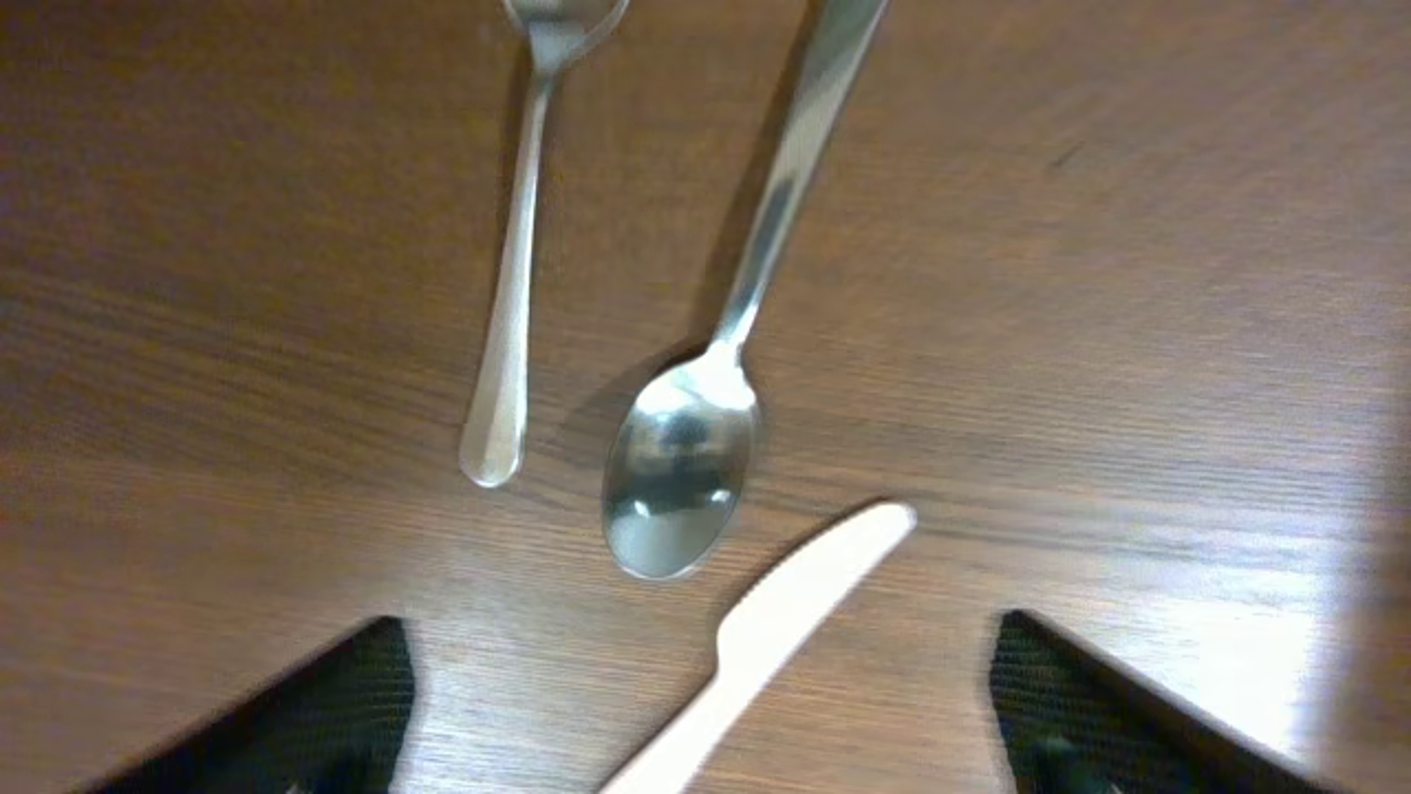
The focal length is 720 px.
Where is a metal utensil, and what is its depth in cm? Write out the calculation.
Position in the image: (781, 609)
Edges: (724, 621), (779, 669)
Span in the image = √((779 - 724)² + (669 - 621)²) = 73 px
True span ≈ 2.5 cm
Depth = focal length × true span / span in the image = 720 × 2.5 / 73 = 24.7 cm
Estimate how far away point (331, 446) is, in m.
0.23
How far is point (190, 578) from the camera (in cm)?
25.7
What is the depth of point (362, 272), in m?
0.21
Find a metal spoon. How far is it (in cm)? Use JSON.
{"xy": [677, 462], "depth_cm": 21.4}
